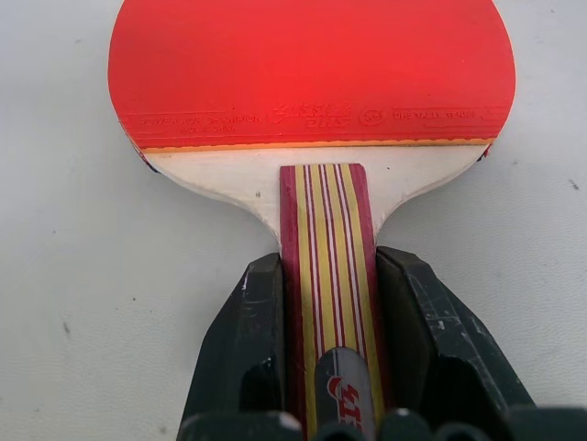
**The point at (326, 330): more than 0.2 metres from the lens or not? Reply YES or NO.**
NO

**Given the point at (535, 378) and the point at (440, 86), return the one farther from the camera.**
the point at (440, 86)

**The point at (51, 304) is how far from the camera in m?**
0.102 metres

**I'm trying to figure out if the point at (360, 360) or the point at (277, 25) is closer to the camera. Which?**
the point at (360, 360)

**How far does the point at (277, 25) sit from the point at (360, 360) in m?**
0.112 metres

